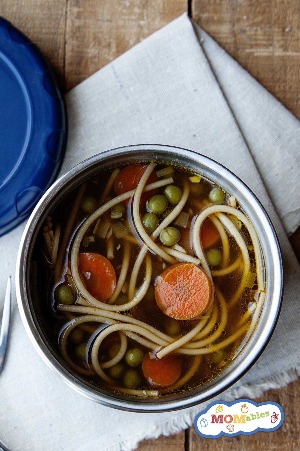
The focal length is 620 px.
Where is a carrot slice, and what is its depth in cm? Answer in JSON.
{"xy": [183, 291], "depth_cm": 24.8}
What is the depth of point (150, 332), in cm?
24.7
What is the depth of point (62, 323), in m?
0.25
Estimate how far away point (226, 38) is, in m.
0.29
